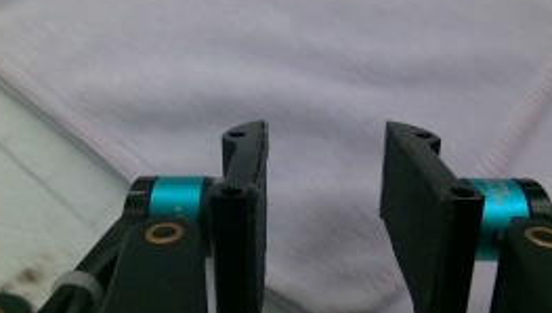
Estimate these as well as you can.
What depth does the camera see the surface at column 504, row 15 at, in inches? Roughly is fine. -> Around 7 in.
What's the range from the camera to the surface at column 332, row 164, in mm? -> About 148 mm from the camera.
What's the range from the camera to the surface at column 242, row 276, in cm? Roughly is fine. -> 8 cm.
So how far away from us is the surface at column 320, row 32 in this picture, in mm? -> I'd estimate 177 mm.
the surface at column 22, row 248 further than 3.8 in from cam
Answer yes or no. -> Yes.
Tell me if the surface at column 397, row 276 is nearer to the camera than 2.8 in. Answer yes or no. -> No.
